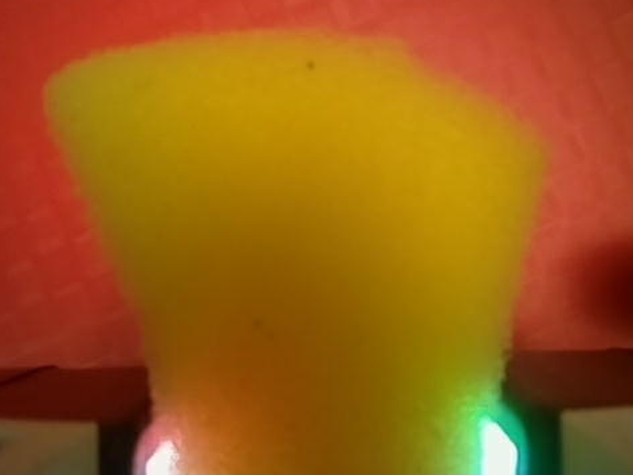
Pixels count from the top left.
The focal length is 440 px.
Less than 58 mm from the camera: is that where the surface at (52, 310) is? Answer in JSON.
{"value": false}

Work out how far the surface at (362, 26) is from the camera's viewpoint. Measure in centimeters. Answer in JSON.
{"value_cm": 9.1}

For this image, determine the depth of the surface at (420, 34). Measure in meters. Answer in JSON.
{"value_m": 0.091}

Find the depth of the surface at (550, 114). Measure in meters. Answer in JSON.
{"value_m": 0.091}

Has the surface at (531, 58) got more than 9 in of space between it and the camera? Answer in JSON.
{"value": false}

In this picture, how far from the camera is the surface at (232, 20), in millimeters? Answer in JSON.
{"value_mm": 92}

